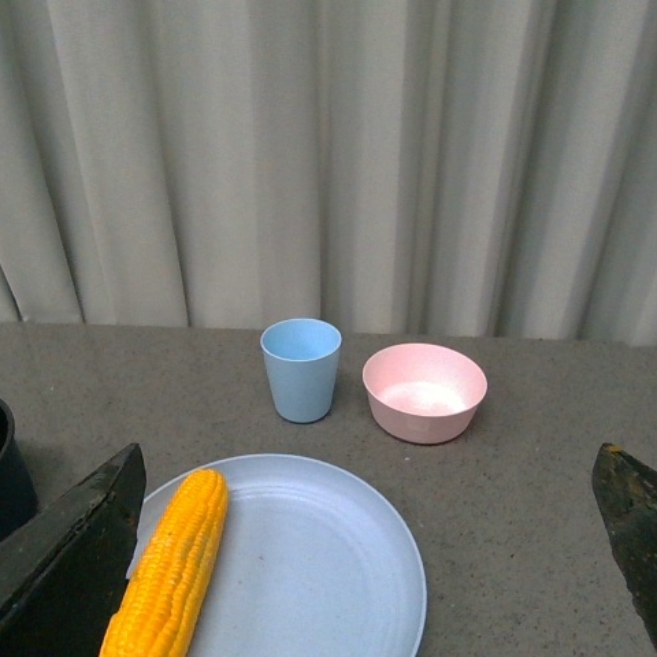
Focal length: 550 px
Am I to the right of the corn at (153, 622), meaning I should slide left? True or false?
True.
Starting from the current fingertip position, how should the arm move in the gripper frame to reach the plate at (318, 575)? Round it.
Left 1 centimeter, down 27 centimeters and forward 17 centimeters.
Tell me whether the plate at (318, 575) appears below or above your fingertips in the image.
The plate at (318, 575) appears below the fingertips in the image.
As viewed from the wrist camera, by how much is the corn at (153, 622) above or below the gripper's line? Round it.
Down 22 centimeters.
